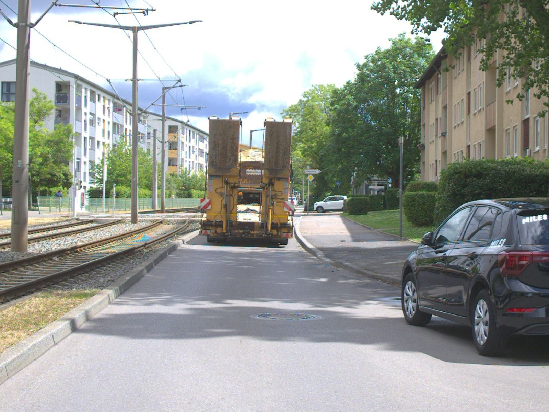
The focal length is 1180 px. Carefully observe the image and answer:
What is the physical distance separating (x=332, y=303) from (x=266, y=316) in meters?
2.12

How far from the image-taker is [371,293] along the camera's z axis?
1819 cm

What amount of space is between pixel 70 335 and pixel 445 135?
227 ft

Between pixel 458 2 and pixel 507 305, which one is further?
pixel 458 2

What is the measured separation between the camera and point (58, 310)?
13758 millimetres

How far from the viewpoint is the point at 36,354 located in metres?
10.00

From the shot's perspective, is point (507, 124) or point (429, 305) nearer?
point (429, 305)

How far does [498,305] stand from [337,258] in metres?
16.7

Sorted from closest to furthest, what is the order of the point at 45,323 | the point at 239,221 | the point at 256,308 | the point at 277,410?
the point at 277,410
the point at 45,323
the point at 256,308
the point at 239,221

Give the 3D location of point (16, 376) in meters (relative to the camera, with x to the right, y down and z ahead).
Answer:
(-2.00, 1.32, 9.10)

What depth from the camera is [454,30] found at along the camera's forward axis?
20.9 metres

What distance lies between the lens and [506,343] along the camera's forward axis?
34.2ft

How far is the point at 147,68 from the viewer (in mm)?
58386

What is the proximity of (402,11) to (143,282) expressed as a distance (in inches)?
404

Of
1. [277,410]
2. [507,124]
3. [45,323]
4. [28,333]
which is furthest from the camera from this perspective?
[507,124]

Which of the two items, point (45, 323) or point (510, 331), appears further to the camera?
point (45, 323)

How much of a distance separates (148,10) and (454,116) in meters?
46.5

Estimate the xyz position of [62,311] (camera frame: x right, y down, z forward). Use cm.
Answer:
(-247, 122, 1365)

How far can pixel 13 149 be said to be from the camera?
7156cm

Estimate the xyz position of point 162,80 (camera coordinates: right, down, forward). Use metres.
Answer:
(-5.62, -6.24, 58.73)

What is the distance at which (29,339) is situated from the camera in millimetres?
11142

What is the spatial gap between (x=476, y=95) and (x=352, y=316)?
4891cm

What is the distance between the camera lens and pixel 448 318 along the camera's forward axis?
43.2 ft
